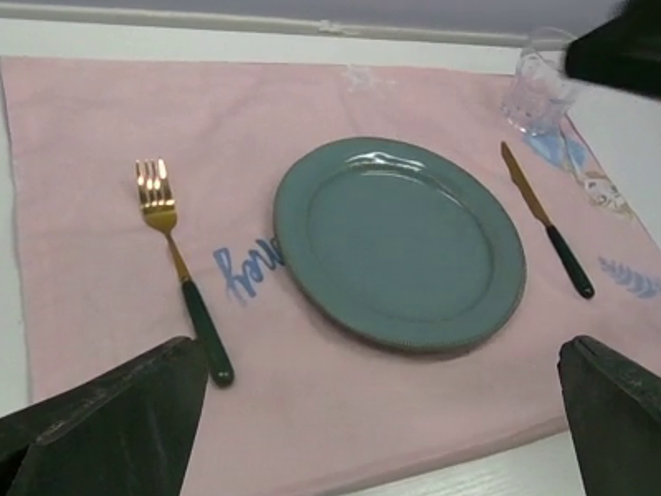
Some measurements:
I need the approach-axis distance from the fingertips to the fork at pixel <151, 172>. I need it in centimetres. ~29.6 cm
How far are the tips of the gripper jaws from the dark handle at pixel <222, 372>, in centimetres? ~30.1 cm
How far must I push the gripper forward so the fingertips line up with the plate at pixel <397, 243>, in centimetres? ~27.9 cm
